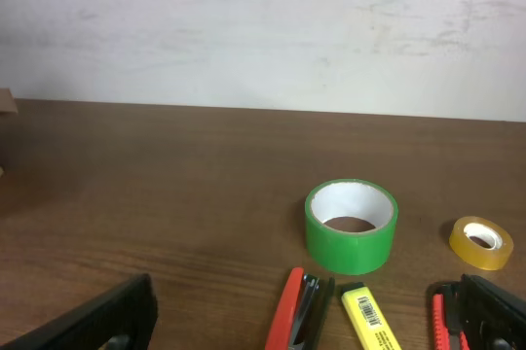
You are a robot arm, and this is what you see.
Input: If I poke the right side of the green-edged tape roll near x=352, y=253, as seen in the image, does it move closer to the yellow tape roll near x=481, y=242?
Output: No
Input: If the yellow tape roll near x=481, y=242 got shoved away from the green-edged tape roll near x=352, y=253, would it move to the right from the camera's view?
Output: Yes
